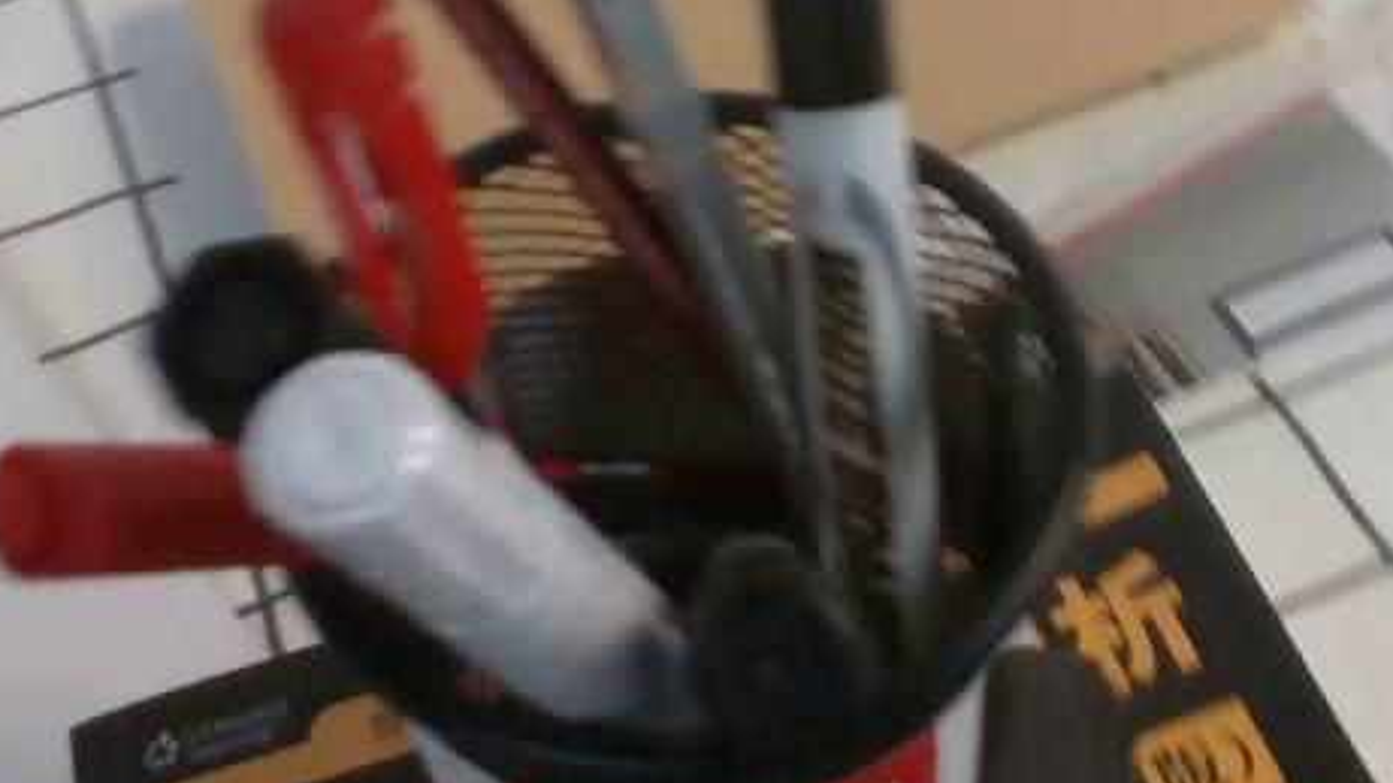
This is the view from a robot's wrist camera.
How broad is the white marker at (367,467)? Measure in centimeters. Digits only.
1.5

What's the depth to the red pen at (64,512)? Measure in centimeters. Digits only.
14.3

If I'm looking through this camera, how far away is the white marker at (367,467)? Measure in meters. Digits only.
0.125

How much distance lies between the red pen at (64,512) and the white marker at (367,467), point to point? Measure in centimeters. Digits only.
3.3

